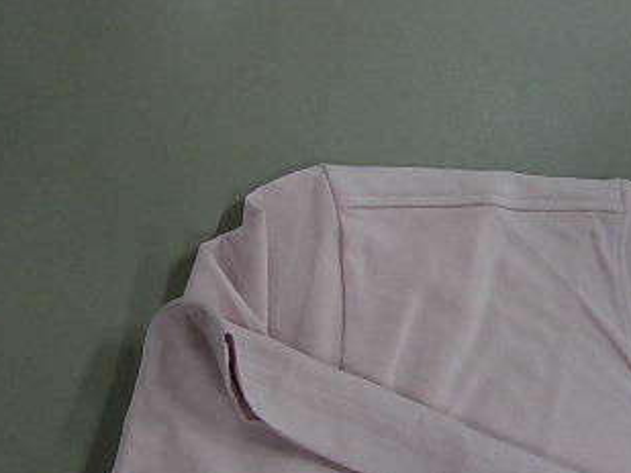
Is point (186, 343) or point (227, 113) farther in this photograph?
point (227, 113)

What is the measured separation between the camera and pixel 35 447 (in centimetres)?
27.1

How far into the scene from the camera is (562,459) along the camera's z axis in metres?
0.335

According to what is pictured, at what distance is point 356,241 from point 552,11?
0.146 meters

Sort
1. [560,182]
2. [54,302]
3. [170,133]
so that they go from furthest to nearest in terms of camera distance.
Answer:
1. [560,182]
2. [170,133]
3. [54,302]

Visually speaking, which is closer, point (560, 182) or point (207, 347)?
point (207, 347)

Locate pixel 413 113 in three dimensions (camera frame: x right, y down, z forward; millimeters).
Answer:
(37, -46, 351)

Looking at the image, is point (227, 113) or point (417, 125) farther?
point (417, 125)

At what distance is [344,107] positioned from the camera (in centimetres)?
34.0

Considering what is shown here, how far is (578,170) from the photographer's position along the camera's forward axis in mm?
375

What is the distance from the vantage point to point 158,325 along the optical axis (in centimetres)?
29.4

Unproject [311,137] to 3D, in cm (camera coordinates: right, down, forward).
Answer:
(-0.1, -3.5, 33.2)

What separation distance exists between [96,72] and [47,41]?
18 mm

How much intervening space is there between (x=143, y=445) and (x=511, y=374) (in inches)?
5.14

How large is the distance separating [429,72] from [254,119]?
7.7cm

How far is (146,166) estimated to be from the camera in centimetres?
30.5

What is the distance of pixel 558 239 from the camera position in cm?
36.1

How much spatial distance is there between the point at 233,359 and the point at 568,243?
0.469ft

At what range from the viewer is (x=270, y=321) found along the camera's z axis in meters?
0.306

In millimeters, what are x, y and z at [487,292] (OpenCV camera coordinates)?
(62, 20, 341)

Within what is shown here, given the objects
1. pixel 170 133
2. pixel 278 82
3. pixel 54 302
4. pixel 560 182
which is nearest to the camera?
pixel 54 302

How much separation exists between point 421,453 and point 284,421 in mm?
49

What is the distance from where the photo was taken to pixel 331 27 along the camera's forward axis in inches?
13.68
